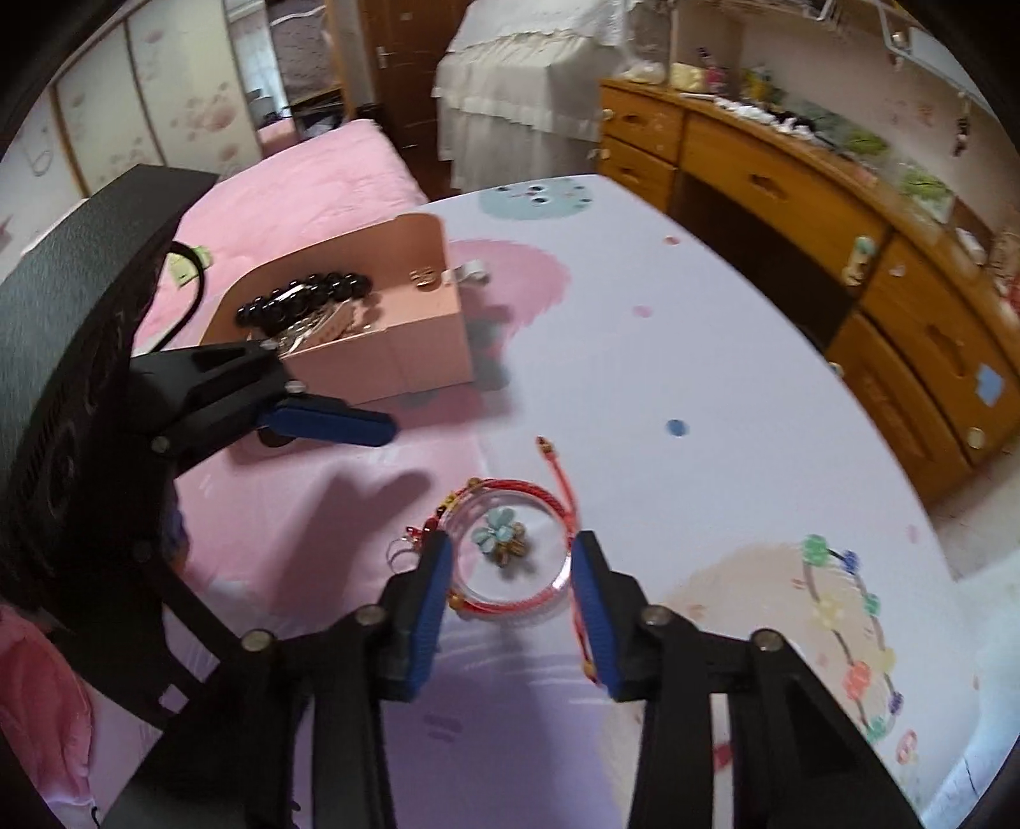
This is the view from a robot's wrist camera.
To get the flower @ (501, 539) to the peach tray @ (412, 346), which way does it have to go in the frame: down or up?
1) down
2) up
2
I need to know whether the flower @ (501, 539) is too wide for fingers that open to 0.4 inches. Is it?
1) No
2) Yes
2
